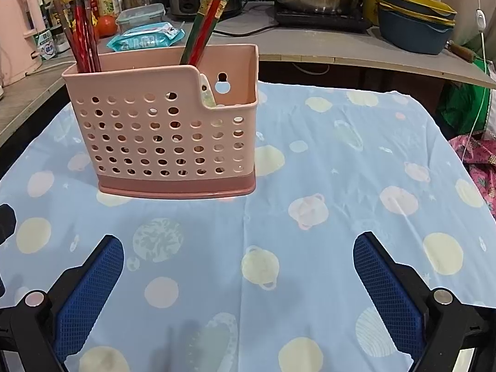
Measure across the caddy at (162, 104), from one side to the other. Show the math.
True span ~ 15.8 cm
Edge pixels: (159, 48), (168, 198)
Apparent span = sqrt((168 - 159)**2 + (198 - 48)**2) = 150 px
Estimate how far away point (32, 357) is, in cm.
4.0
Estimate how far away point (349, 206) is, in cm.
28.4
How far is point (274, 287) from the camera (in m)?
0.222
